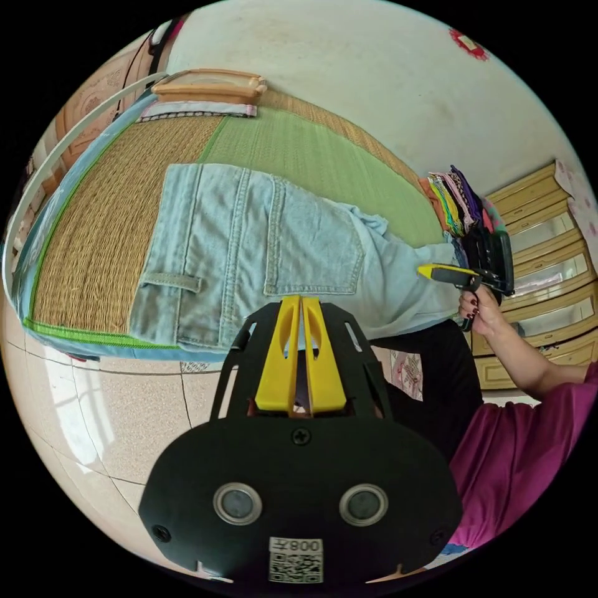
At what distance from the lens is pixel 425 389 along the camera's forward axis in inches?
26.24

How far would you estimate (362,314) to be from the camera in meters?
0.40

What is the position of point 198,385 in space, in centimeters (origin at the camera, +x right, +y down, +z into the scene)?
(-56.4, 45.1, 80.5)

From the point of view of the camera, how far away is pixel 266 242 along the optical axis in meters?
0.29

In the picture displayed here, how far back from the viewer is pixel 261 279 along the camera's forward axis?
0.29 m

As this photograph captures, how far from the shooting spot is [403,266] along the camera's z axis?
20.88 inches

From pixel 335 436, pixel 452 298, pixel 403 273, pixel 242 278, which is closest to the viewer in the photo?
pixel 335 436

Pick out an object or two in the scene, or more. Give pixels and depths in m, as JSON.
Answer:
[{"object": "bed", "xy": [311, 149], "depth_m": 0.507}]

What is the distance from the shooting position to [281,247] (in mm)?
310

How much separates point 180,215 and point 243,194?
0.12 meters

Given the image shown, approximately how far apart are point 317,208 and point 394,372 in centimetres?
167.3

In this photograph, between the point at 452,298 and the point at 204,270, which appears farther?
the point at 452,298

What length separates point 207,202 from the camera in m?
0.25

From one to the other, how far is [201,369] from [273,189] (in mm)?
926

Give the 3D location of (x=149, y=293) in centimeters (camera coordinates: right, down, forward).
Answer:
(-21.6, -1.4, 19.5)

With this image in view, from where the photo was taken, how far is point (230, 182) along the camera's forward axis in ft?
0.86

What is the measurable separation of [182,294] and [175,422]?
99.7 centimetres

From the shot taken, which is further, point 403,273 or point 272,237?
point 403,273
